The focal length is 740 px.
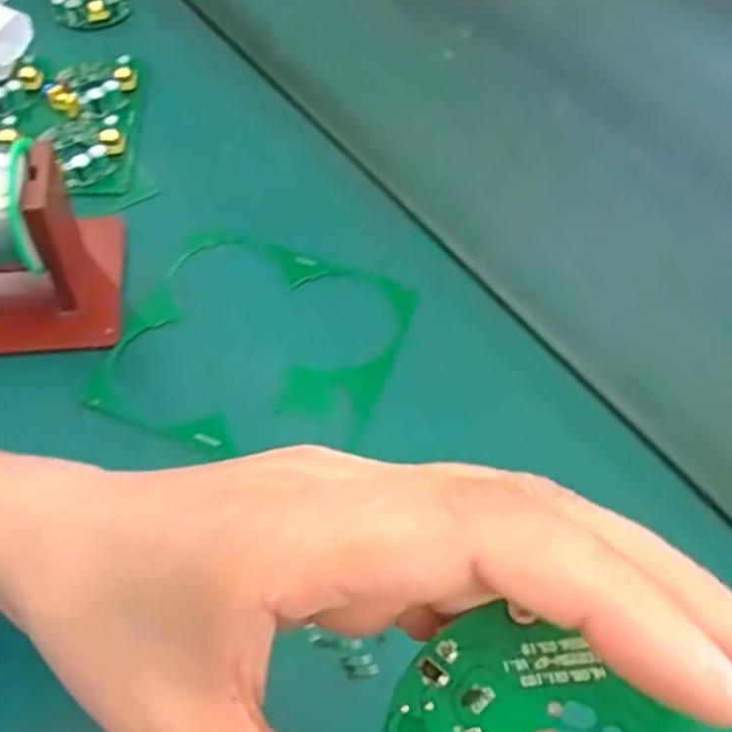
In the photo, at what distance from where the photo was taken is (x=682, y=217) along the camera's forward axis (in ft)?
1.665

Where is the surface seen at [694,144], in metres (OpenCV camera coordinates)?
(0.226, -0.155, 0.557)

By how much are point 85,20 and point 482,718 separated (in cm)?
59.3

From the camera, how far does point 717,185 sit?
530 millimetres

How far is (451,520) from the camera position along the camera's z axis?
0.374 ft

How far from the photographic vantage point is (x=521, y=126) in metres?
0.556

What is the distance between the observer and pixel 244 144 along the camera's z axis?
508mm

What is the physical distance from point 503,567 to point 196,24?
580mm

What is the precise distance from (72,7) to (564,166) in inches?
15.36

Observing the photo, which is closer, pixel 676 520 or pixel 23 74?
pixel 676 520

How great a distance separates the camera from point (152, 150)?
50.0 centimetres

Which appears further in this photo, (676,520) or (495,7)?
(495,7)

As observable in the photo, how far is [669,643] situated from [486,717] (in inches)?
1.85

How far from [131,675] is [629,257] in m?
0.425

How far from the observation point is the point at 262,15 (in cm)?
62.5

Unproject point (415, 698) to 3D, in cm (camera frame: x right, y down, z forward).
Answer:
(0.9, 6.5, 14.6)

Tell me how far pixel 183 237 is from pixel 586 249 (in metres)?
0.254

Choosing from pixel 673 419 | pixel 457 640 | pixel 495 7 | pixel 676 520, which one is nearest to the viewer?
pixel 457 640

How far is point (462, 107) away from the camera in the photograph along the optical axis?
57.0cm

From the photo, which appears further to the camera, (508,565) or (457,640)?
(457,640)

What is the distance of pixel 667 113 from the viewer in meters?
0.576

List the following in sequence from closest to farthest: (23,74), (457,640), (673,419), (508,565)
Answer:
(508,565), (457,640), (673,419), (23,74)

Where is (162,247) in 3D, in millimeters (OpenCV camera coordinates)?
(-130, -74, 458)
